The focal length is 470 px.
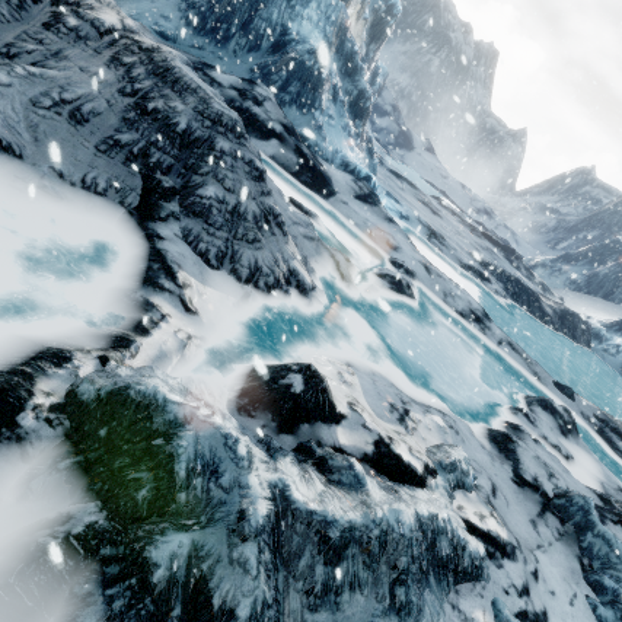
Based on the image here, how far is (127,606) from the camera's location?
8.32 feet

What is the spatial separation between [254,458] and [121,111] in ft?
18.3

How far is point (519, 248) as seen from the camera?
2612 inches

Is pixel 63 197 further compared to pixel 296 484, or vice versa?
pixel 63 197

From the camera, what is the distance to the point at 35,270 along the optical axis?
14.7ft

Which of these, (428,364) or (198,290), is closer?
(198,290)

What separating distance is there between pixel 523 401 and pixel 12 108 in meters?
11.2

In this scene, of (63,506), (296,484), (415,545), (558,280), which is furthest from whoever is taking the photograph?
(558,280)

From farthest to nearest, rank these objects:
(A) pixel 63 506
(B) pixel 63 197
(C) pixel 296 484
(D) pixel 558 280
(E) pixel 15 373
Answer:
(D) pixel 558 280, (B) pixel 63 197, (C) pixel 296 484, (E) pixel 15 373, (A) pixel 63 506

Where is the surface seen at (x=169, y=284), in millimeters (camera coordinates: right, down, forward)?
(-1565, -286, 5111)

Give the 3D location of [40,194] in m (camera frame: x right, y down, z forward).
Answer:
(-3.05, -1.31, 5.18)

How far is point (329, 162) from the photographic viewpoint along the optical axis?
1832cm

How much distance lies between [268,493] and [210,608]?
2.79ft

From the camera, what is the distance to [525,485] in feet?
22.9

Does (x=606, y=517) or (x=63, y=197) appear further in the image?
(x=606, y=517)

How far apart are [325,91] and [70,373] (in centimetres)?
1934

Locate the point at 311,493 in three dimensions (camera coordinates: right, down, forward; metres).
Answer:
(0.00, 1.46, 3.72)

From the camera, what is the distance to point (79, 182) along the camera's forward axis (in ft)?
18.6

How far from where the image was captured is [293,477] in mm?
3715

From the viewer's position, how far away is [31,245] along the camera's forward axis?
465cm

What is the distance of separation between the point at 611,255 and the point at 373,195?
3851 centimetres

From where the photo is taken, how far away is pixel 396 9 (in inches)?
1417

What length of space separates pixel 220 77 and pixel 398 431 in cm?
1299
